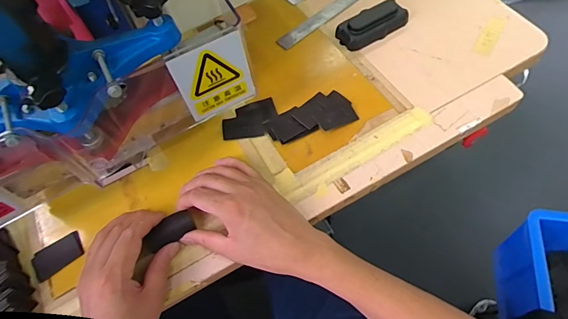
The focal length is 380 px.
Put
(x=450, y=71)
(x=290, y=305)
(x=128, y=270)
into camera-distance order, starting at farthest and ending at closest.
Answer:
(x=290, y=305)
(x=450, y=71)
(x=128, y=270)

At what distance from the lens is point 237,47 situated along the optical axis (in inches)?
15.39

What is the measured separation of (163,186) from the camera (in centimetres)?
47.6

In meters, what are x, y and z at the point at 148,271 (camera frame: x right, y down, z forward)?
(-0.145, 0.120, 0.406)

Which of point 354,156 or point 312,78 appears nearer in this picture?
point 354,156

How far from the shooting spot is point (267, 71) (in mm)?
556

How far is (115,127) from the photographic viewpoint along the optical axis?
42.2cm

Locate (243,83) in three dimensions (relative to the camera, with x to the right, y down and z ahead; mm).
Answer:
(-47, -88, 439)

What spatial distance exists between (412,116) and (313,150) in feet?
0.455

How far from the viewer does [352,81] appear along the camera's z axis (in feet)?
1.746

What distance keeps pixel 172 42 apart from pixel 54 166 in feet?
0.675

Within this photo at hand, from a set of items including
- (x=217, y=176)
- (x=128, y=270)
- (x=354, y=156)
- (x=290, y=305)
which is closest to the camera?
(x=128, y=270)

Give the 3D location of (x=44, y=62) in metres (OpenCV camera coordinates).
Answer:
(-0.234, -0.095, 0.370)

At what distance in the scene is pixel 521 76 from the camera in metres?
0.556

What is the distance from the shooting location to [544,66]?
149.1cm

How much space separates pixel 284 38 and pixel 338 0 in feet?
0.379

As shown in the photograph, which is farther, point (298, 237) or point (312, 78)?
point (312, 78)

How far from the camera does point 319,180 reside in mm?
467

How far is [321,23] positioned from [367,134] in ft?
0.711

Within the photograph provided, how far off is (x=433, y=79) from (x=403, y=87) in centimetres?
4.5

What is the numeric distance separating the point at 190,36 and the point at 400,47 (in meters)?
0.302

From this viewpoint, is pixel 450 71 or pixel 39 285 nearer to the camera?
pixel 39 285

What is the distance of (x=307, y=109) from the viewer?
20.19 inches
